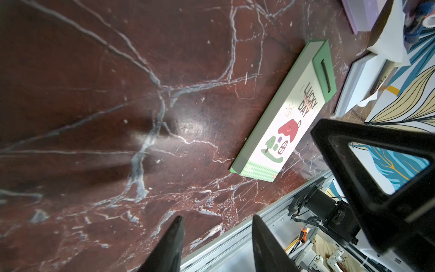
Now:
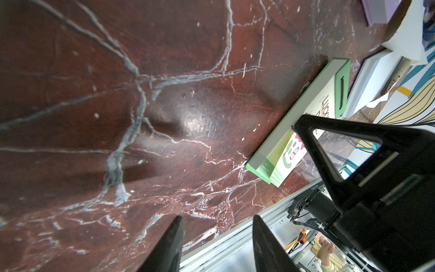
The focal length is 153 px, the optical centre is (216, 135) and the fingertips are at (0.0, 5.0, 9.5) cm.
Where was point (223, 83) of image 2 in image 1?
[228, 90]
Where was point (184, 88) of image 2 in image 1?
[196, 95]
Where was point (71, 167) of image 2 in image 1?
[102, 167]
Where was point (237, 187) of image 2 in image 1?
[240, 184]
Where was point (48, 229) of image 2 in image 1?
[80, 223]
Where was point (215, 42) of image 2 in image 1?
[221, 56]
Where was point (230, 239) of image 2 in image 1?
[235, 237]
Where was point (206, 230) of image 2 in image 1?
[213, 227]
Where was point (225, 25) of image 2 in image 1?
[230, 41]
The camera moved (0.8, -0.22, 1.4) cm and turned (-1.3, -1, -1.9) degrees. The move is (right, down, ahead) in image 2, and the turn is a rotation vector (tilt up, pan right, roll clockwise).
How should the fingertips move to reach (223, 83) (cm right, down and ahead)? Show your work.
Match in image 1: (228, 90)
Lens distortion: small
Without the rotation = (228, 90) rotated by (1.3, 1, 1.9) degrees = (232, 87)
Shift in x = 232 - 223 = 9 px, too small to triangulate
Depth by eye ~ 10.4 cm
Right of the camera ~ 0.5 cm
Down from the camera ~ -3.3 cm
Offset = (right, down, depth) - fingertips = (0.5, -3.3, 10.4) - (0.0, 5.0, 9.5) = (0.5, -8.3, 0.9) cm
Between the fingers? no
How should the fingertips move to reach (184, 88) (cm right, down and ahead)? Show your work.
Match in image 1: (196, 95)
Lens distortion: small
Without the rotation = (196, 95) rotated by (1.3, 1, 1.9) degrees = (200, 91)
Shift in x = 200 - 184 = 16 px
Pixels from centre = 200 - 216 = -16 px
Depth = (focal length * move right - pixels from centre * move ahead) / shift = (153 * 0.8 - (-16) * 1.4) / 16 = (122.4 - (-22.4)) / 16 = 144.8 / 16 = 9.1 cm
Right of the camera ~ -1.9 cm
Down from the camera ~ -2.6 cm
Offset = (right, down, depth) - fingertips = (-1.9, -2.6, 9.1) - (0.0, 5.0, 9.5) = (-1.9, -7.6, -0.4) cm
Between the fingers? no
